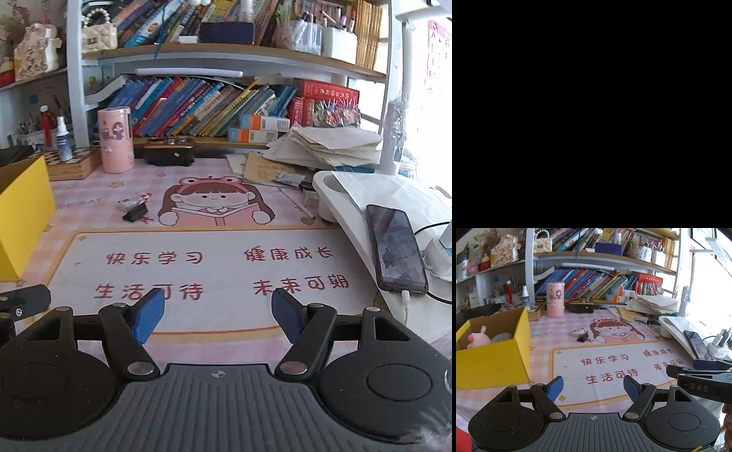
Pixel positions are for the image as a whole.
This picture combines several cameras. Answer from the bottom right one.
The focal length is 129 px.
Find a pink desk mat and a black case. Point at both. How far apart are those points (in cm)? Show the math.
Pink desk mat: at (611, 366), depth ≈ 32.6 cm
Black case: at (581, 306), depth ≈ 60.6 cm
Offset in the image plane ≈ 26.8 cm
Depth offset = 60.6 − 32.6 = 28.0 cm
Total distance = √(offset in the image plane² + depth offset²) = √(26.8² + 28.0²) = 38.8 cm
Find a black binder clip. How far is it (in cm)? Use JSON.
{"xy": [583, 337], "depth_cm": 40.3}
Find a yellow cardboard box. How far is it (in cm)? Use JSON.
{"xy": [493, 360], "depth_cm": 19.3}
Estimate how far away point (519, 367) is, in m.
0.225
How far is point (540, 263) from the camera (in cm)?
69.4
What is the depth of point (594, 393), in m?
0.253
